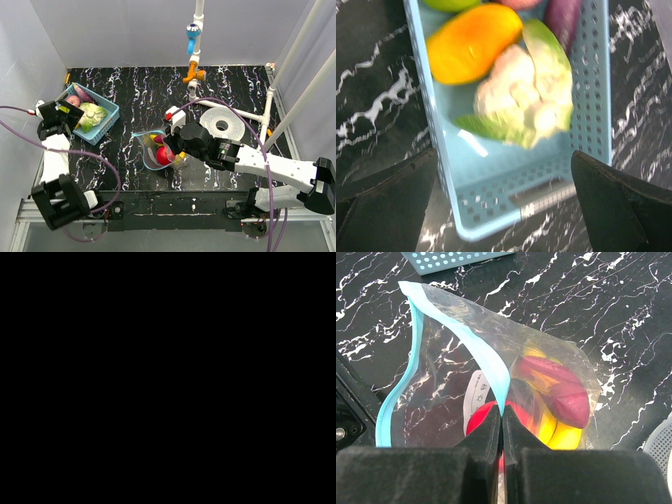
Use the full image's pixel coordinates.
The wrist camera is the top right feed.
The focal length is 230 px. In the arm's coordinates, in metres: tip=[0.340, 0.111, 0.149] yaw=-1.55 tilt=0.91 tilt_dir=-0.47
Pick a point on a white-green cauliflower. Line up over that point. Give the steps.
White-green cauliflower: pixel (524, 100)
Going straight down, the gripper lands at: (445, 132)
Error right in the picture ≈ 0.054 m
Error up in the picture ≈ 0.037 m
Picture right, in the arm's axes = (cos(yaw), sin(yaw)) = (cos(-1.55), sin(-1.55)) = (0.021, -1.000)
Picture up, in the arm's axes = (-sin(yaw), cos(yaw)) = (1.000, 0.021)
Move = error right × picture right + error up × picture up = 0.054 × (0.021, -1.000) + 0.037 × (1.000, 0.021) = (0.038, -0.053) m
Target = tip + move = (0.340, 0.111) + (0.038, -0.053) = (0.378, 0.058) m
Length of the move = √(0.038² + (-0.053)²) = 0.065 m
Lined up already (within 0.02 m)? 0.065 ≥ 0.02, so no
